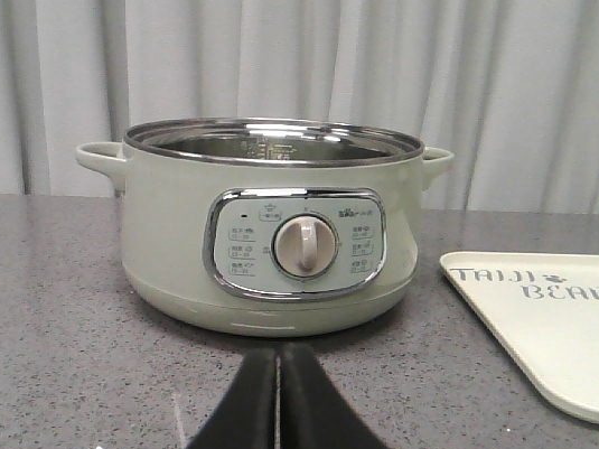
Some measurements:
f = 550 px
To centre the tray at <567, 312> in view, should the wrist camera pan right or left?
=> right
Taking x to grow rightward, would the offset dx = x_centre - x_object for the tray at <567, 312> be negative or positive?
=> negative
